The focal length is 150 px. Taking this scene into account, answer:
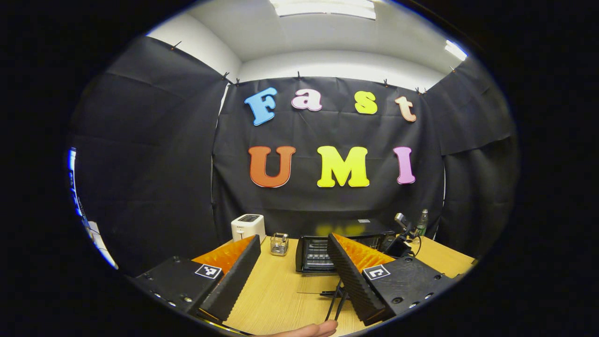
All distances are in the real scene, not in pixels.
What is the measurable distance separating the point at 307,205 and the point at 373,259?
2.702 ft

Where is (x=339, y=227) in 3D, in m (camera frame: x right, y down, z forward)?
(0.156, 0.233, 0.505)

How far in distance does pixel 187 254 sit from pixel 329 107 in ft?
5.007

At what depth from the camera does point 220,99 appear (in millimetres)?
948

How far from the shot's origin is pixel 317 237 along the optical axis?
41.9 cm

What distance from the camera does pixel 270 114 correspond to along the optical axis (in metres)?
1.024

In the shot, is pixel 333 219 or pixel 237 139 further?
pixel 237 139

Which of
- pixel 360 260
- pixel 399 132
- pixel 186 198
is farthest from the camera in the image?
pixel 399 132

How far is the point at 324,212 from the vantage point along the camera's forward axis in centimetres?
86.8

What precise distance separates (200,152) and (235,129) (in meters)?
0.319

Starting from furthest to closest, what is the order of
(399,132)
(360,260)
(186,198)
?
(399,132)
(186,198)
(360,260)

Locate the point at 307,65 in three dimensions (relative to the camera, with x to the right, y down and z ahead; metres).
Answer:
(0.095, -1.175, 1.099)

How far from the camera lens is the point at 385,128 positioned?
914 millimetres

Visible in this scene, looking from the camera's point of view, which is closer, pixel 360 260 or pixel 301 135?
pixel 360 260

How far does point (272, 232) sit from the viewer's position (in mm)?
889

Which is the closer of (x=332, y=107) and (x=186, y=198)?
(x=186, y=198)

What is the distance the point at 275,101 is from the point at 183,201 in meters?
1.031

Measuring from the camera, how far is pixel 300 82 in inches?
40.92

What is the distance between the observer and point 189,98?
67.2cm

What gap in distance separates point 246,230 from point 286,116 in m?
0.870

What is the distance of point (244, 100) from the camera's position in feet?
3.483

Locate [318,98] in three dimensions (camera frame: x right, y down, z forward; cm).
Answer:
(16.0, -64.3, 100.5)

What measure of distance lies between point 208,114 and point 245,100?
356mm
